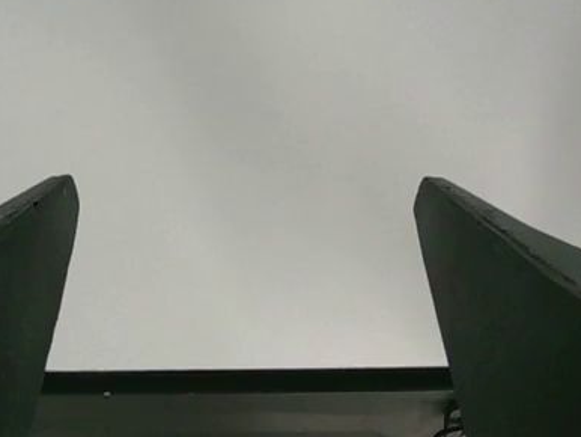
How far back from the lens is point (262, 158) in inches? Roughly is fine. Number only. 12
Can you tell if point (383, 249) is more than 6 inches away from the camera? yes
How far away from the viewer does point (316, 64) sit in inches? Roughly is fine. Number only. 11
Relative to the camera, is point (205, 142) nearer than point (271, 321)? yes
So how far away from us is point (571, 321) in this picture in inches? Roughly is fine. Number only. 3
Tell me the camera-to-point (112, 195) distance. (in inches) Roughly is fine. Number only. 12
